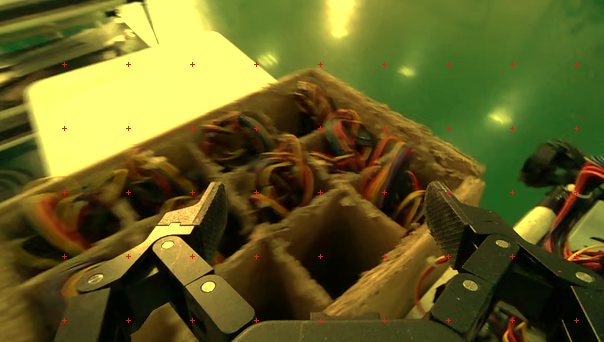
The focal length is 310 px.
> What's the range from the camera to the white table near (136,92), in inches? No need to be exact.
33
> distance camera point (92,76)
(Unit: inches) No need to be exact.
35
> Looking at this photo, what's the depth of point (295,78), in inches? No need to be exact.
16
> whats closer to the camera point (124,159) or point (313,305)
point (313,305)
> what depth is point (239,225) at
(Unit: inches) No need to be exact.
13
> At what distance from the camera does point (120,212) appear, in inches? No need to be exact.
12
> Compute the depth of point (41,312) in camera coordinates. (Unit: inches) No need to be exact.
10
